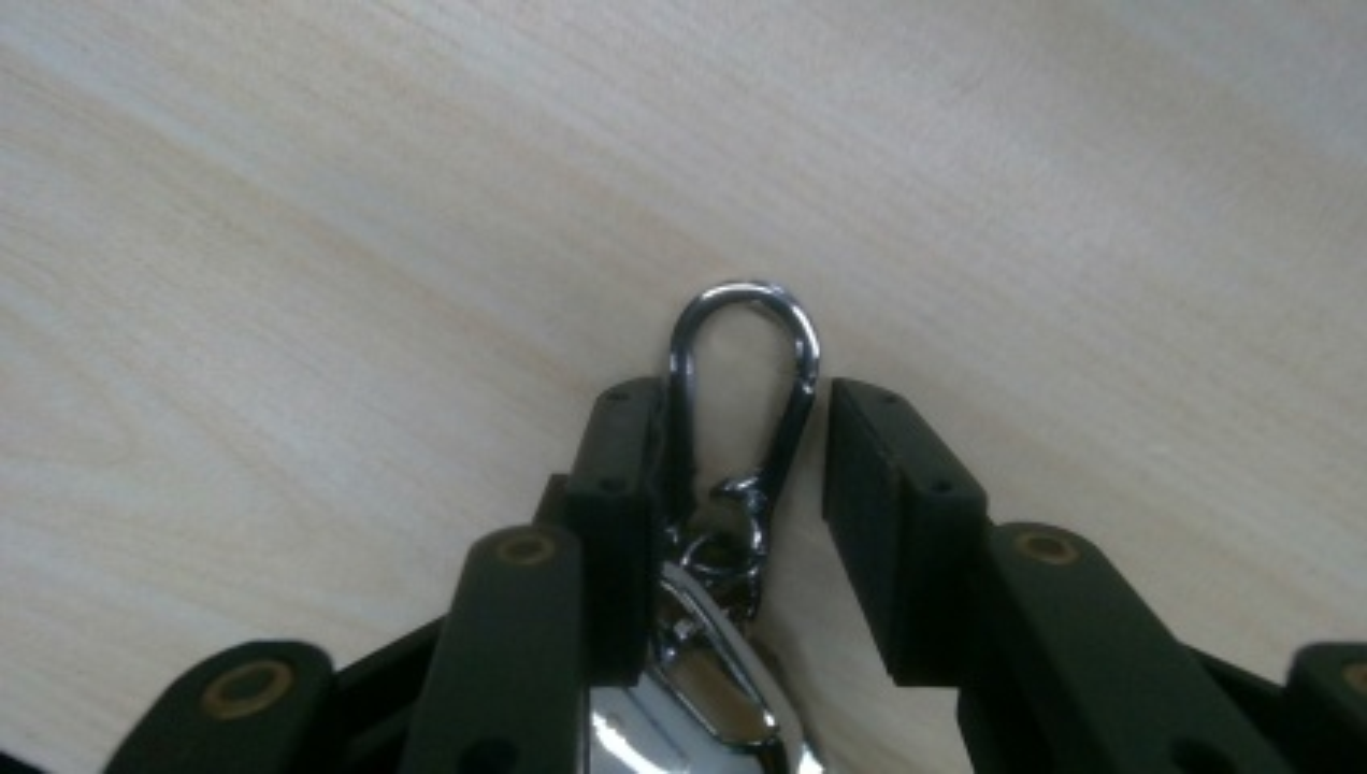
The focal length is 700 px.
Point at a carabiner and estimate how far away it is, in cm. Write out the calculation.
Pixel: (720, 556)
Opposite edges: (738, 617), (744, 282)
Apparent size = √((744 − 738)² + (617 − 282)²) = 335 px
Real size ≈ 4.7 cm
Distance from the camera = focal length × real size ÷ apparent size = 700 × 4.7 ÷ 335 = 9.8 cm
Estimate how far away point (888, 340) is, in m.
0.104
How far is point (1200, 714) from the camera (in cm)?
4.8
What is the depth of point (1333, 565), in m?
0.109
